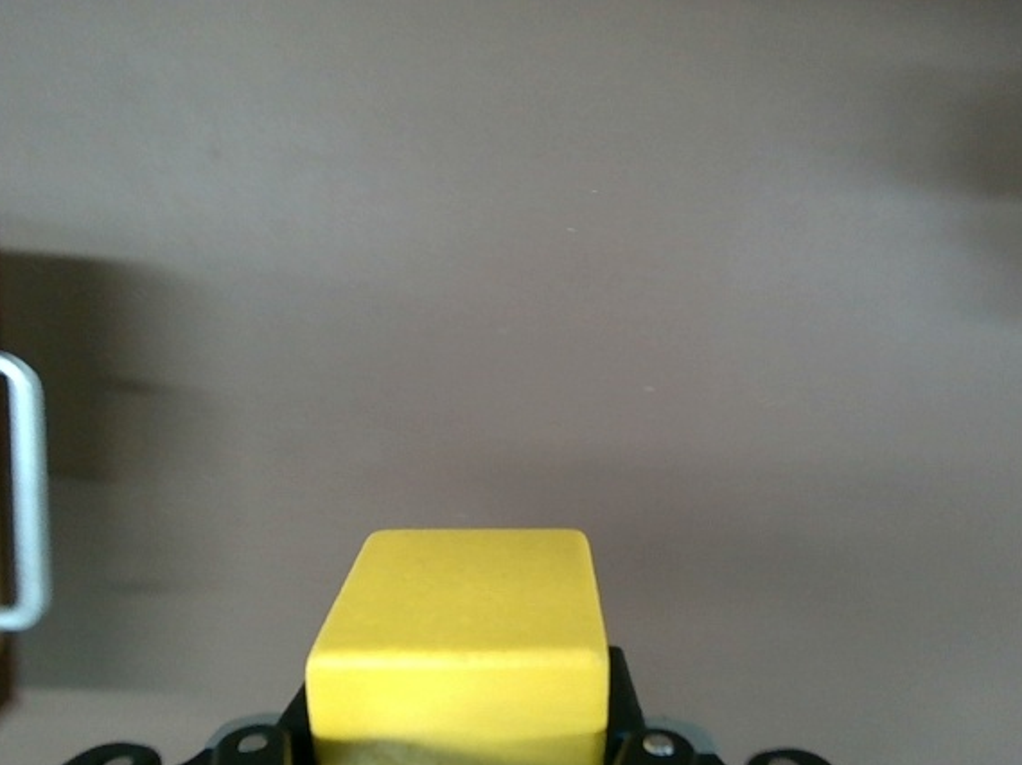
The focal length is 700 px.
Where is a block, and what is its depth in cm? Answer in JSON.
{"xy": [458, 663], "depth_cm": 11.0}
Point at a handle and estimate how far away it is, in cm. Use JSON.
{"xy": [27, 406], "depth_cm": 39.8}
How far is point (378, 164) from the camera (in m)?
0.525
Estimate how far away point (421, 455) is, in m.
0.574
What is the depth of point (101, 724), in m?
0.595
